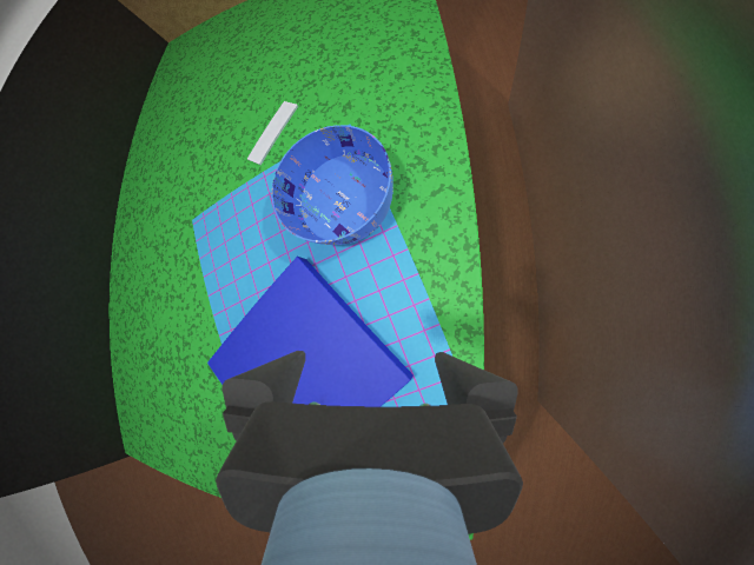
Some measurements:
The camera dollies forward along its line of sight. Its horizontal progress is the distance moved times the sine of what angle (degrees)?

14

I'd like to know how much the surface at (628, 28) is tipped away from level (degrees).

90

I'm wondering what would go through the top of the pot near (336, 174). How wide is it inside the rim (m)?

0.144

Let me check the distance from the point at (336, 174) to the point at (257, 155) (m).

0.148

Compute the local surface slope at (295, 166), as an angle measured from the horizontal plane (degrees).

81

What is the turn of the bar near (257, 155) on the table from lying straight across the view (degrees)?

60

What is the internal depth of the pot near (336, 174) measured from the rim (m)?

0.060

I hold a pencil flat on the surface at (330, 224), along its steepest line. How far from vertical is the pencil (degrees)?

90

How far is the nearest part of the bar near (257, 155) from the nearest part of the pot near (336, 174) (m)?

0.094

